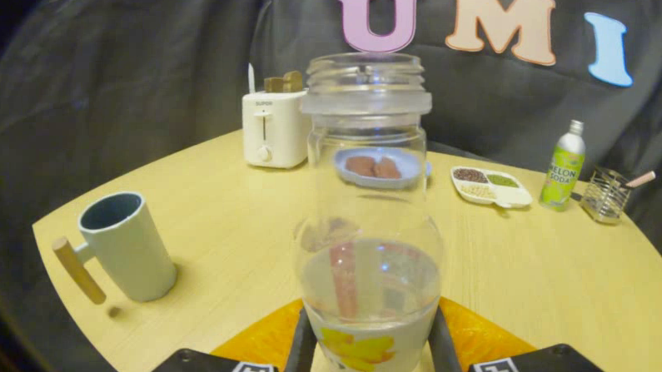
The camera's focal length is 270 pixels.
Quick one: how much further out is pixel 499,238 than pixel 396,276? [millimeters] Leave out the unit.
222
Quick one: how much further out is pixel 223,15 than pixel 351,139? [millimeters] Leave out the unit.
633
distance camera pixel 342,298
[millimeters] Leave out the unit.
88
